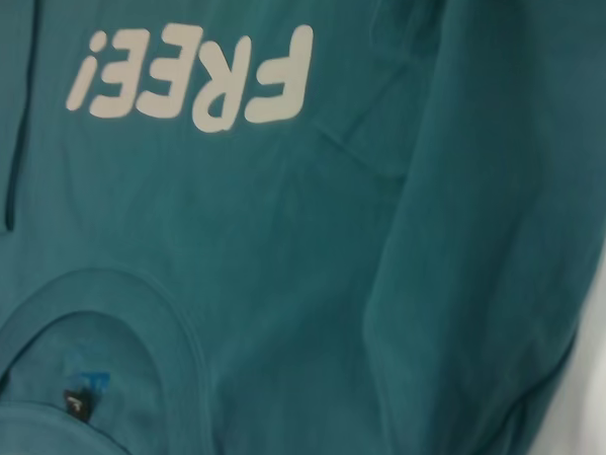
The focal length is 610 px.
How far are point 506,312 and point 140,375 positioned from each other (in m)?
0.183

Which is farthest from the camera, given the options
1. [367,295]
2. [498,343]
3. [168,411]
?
[168,411]

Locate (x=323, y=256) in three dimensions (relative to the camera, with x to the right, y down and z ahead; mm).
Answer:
(9, 13, 264)

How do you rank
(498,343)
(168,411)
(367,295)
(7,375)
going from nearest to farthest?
(498,343), (367,295), (168,411), (7,375)

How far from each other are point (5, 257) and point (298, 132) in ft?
0.690

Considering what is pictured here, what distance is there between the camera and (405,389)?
0.202m

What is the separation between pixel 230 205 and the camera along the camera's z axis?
29.9 cm

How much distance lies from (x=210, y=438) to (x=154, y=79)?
19.7 cm

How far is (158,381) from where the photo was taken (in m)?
0.297

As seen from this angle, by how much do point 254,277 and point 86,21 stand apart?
222 mm

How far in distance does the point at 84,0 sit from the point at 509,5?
0.281 meters

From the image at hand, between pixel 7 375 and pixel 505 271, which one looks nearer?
pixel 505 271

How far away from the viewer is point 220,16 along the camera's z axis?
33.2cm

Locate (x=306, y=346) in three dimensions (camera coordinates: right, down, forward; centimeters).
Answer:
(0.1, 5.0, 25.7)

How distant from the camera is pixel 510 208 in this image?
0.690ft

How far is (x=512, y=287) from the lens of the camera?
0.206 metres

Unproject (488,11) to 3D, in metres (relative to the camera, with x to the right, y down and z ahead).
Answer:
(0.070, -0.082, 0.233)

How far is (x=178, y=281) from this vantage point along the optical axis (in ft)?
0.999

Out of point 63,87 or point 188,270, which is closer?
point 188,270

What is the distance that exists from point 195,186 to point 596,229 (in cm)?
18.8

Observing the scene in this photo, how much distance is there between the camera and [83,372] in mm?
326

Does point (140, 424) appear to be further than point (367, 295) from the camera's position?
Yes

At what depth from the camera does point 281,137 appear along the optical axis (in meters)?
0.292
